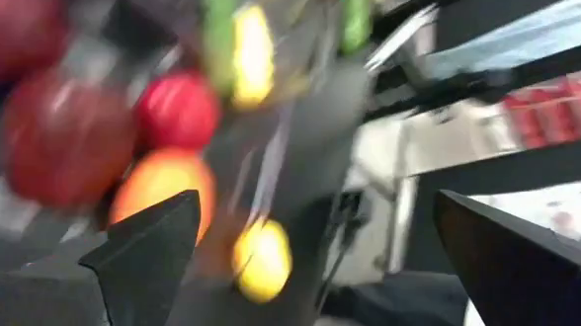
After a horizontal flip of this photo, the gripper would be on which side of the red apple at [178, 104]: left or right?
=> left
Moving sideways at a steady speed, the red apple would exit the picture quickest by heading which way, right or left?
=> left
